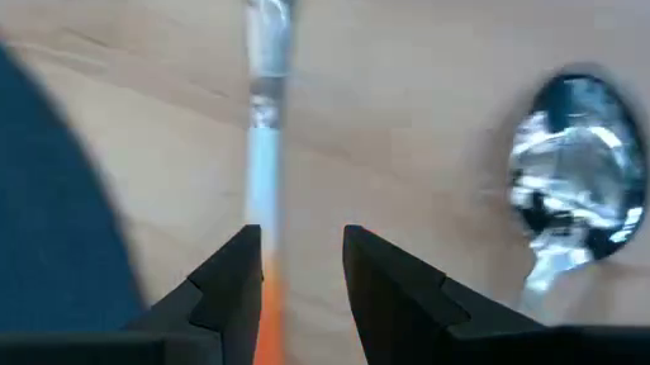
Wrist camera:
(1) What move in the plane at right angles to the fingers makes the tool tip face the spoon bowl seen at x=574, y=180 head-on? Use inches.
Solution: right 3.6 inches, up 0.3 inches
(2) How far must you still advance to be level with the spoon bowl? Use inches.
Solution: 1.2 inches
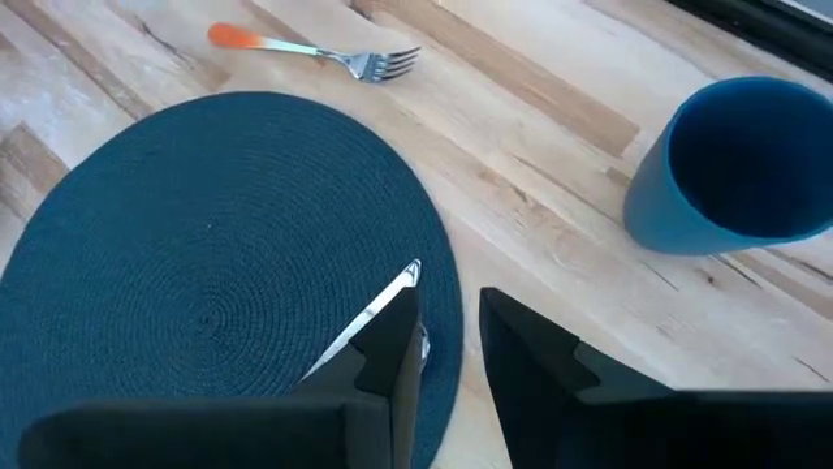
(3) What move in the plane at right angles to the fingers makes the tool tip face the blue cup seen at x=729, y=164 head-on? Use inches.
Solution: right 7.0 inches, up 0.3 inches
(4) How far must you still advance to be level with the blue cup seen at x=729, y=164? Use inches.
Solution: 6.0 inches
